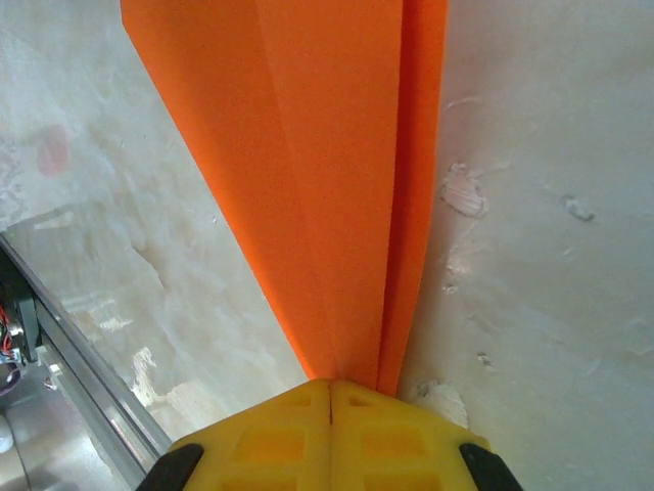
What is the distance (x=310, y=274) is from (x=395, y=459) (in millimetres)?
42

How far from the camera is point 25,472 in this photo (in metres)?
0.577

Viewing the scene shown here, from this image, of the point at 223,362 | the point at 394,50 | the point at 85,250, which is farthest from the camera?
the point at 85,250

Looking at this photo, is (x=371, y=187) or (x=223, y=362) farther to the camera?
(x=223, y=362)

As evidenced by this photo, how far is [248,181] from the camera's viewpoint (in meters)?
0.095

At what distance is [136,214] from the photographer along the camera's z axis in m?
0.143

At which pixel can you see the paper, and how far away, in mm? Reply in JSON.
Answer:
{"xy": [327, 174], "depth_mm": 78}

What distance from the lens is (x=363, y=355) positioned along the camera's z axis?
0.273 feet

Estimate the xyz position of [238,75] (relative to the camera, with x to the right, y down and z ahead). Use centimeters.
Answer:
(-1.9, -3.8, 8.8)

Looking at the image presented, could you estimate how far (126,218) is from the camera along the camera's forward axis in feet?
0.491

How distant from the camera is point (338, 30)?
66mm

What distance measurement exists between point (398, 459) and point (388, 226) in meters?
0.038

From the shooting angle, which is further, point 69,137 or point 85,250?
point 85,250

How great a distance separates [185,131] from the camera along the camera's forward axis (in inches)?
4.23

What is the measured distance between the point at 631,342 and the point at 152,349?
0.521ft

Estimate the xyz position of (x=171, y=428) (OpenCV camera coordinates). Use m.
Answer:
(-0.067, 0.076, 0.171)

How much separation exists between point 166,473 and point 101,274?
0.150 metres

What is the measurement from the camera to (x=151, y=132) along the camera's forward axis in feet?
0.402
